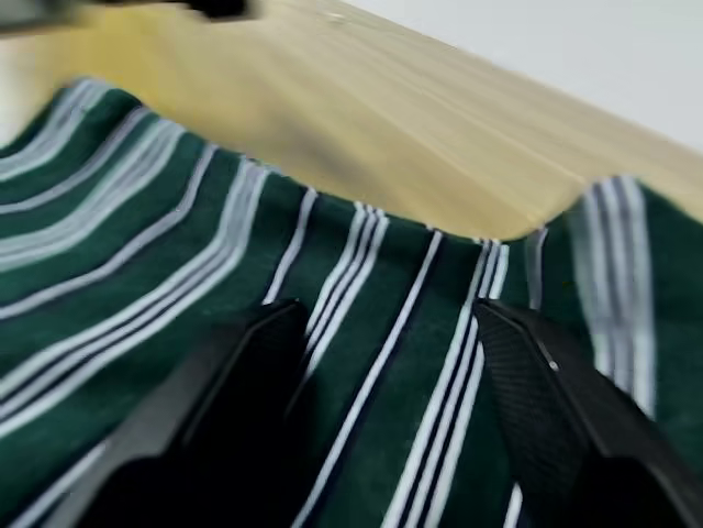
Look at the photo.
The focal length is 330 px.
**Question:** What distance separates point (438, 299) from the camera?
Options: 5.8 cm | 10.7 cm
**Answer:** 10.7 cm

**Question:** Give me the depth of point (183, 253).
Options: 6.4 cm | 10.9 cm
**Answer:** 10.9 cm

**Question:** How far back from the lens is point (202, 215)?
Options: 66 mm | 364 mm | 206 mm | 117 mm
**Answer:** 117 mm

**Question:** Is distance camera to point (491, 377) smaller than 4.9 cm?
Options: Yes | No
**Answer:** No

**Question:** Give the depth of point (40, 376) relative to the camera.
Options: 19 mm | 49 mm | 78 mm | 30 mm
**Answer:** 78 mm

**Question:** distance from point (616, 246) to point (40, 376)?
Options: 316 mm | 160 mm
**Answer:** 160 mm

